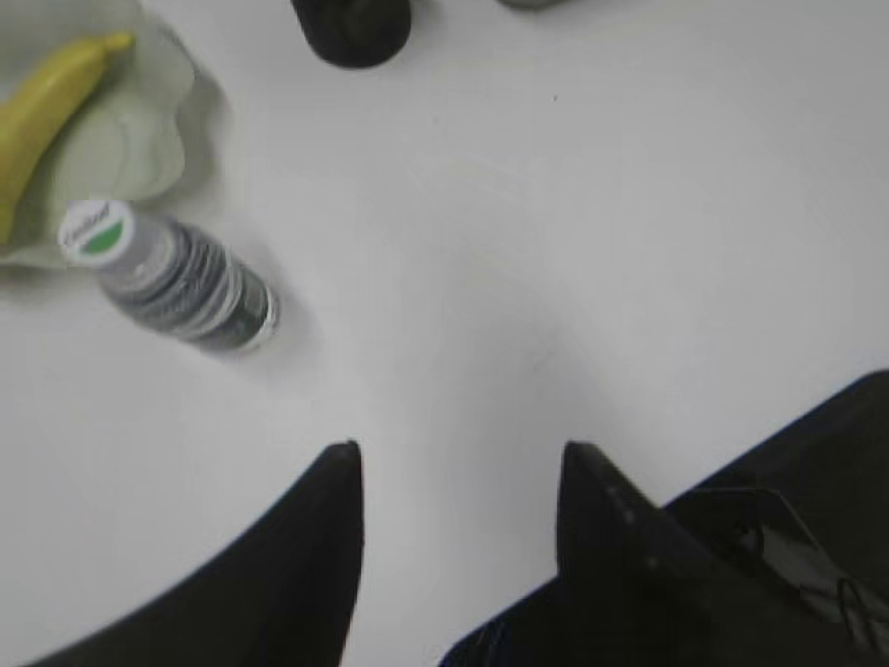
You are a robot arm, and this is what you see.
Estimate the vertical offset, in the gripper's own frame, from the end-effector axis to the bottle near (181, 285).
The gripper should go 2.4 cm down.
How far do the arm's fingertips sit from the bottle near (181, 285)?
Estimated at 22.7 cm.
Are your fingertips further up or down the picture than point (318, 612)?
In the picture, the fingertips appear further up.
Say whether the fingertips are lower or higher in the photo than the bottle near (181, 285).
The fingertips are lower in the photo.
